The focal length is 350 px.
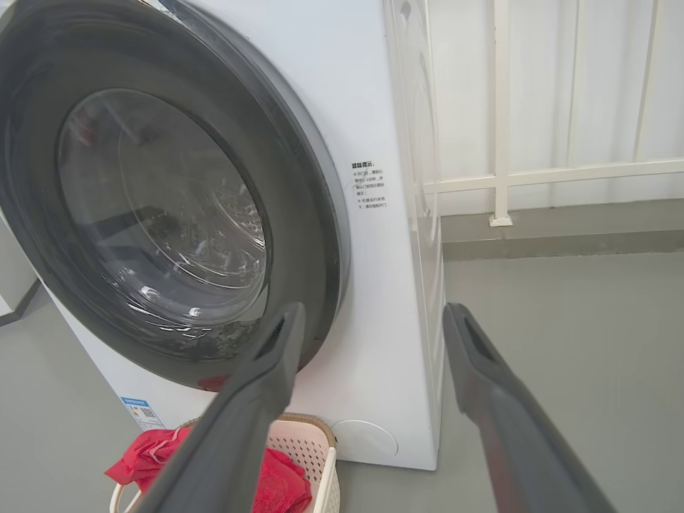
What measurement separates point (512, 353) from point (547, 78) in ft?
2.384

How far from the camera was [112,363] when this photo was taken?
58.9 centimetres

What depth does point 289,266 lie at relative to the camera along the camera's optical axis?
337 mm

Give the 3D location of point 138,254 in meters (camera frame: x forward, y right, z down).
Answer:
(0.505, -0.286, -0.003)

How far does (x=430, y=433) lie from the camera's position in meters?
0.448

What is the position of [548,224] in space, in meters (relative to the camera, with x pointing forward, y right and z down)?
(1.023, 0.628, -0.098)

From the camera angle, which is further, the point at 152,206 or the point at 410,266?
the point at 152,206

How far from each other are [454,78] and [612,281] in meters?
0.668

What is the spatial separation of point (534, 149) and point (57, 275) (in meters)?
1.110

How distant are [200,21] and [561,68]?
0.954 meters

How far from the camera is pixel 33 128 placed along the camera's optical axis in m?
0.385

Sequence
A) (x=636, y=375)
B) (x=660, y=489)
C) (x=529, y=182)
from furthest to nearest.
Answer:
1. (x=529, y=182)
2. (x=636, y=375)
3. (x=660, y=489)

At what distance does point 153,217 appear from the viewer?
46.1cm

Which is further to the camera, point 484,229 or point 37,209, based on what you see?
point 484,229

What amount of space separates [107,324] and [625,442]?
0.761m

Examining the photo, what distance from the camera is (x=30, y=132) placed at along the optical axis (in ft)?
1.273

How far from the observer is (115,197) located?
46.1 centimetres

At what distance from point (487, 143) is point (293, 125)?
0.852 m

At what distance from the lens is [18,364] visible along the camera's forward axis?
3.477ft

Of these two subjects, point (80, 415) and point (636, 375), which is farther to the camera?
point (80, 415)

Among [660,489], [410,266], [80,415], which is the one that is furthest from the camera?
[80,415]

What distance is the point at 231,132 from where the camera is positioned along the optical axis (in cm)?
29.7

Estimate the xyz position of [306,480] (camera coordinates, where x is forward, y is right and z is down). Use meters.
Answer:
(0.499, -0.051, 0.322)
